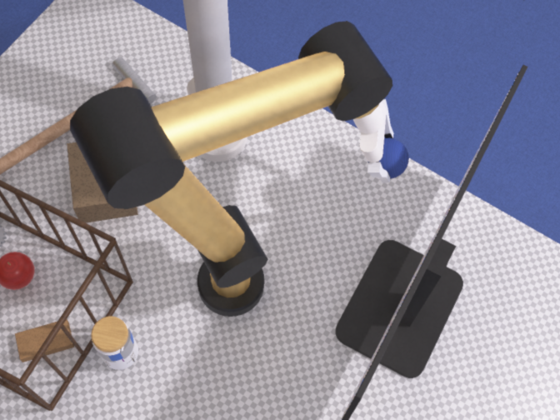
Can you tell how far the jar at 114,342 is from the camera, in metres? 1.31 m
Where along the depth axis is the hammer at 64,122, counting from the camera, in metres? 1.58 m
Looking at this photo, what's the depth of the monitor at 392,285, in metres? 1.48 m
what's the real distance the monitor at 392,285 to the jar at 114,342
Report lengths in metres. 0.50 m
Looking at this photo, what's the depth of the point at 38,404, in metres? 1.38 m
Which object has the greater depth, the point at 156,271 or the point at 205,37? The point at 156,271
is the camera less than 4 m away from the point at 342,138 Yes
